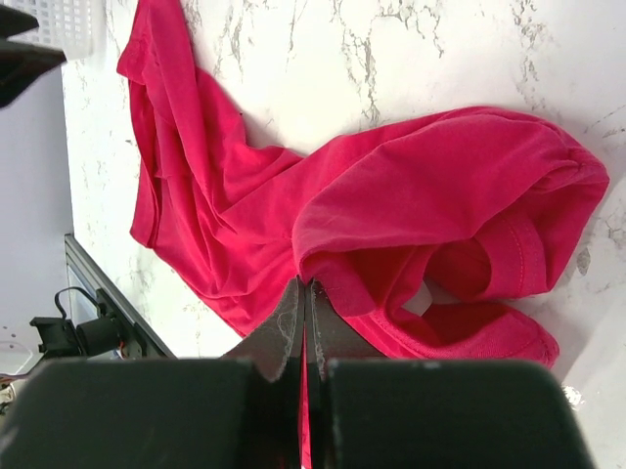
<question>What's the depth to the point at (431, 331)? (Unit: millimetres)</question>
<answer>Roughly 203 mm</answer>
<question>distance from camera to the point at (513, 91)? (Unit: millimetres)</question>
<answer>Roughly 200 mm</answer>
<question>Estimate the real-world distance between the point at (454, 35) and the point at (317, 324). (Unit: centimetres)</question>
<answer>Roughly 19.6 cm</answer>
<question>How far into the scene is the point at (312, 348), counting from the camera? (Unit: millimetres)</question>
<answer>Roughly 84 mm</answer>
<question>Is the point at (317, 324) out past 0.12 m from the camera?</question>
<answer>No</answer>
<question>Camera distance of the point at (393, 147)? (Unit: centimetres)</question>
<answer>Roughly 19.6 cm</answer>
